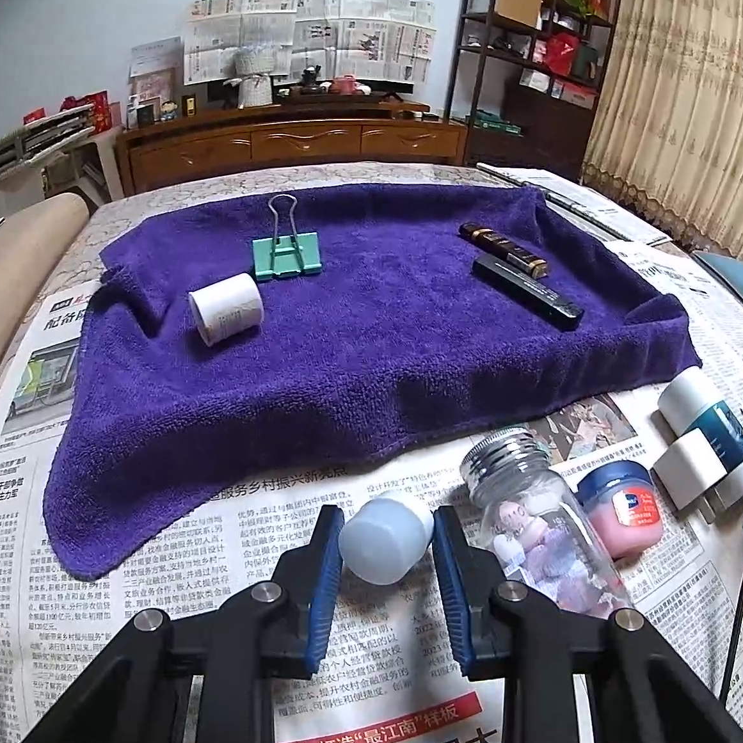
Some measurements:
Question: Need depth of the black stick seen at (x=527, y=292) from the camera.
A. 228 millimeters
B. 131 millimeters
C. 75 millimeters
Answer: A. 228 millimeters

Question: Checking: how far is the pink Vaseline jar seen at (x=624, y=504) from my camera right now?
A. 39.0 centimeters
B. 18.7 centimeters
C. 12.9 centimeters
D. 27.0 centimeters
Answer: C. 12.9 centimeters

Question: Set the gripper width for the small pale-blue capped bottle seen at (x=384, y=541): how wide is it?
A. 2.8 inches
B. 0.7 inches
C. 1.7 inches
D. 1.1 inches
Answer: D. 1.1 inches

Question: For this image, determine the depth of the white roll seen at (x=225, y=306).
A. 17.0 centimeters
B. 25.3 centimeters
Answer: A. 17.0 centimeters

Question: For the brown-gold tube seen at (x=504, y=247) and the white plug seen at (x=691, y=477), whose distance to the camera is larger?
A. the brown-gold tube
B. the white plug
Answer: A. the brown-gold tube

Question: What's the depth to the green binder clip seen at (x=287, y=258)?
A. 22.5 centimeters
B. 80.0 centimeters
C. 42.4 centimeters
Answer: A. 22.5 centimeters

